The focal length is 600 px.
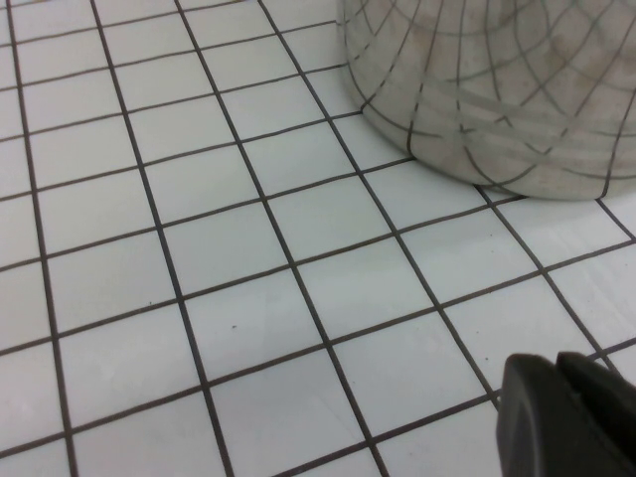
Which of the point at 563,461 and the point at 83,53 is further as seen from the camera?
the point at 83,53

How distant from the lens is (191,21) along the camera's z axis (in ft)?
1.243

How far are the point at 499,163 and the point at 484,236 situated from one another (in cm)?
3.4

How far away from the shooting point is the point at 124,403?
0.229 metres

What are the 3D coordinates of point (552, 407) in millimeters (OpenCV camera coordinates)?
(35, 24, 89)

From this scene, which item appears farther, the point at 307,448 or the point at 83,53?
the point at 83,53

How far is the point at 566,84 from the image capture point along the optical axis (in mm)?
244

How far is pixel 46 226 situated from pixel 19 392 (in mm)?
82

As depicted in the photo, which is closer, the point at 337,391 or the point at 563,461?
the point at 563,461

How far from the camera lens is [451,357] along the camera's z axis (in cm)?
24.4

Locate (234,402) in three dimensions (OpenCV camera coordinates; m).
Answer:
(-0.031, 0.060, 0.230)

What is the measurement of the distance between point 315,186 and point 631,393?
0.219m

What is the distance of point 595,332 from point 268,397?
0.139 m

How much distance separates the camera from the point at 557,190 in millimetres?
288

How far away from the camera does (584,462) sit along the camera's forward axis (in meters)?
0.076

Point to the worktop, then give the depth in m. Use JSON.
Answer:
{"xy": [198, 248], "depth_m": 0.273}

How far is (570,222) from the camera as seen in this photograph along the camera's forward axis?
0.289m

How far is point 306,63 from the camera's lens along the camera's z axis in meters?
0.358
